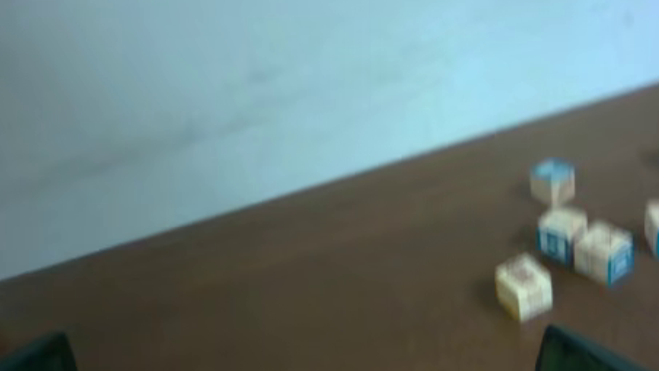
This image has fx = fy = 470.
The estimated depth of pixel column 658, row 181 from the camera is 18.9 inches.
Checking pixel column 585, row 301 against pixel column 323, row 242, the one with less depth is pixel column 585, row 301.
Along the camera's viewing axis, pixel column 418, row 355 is 15.2 inches out.
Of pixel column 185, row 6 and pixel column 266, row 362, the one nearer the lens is pixel column 266, row 362.
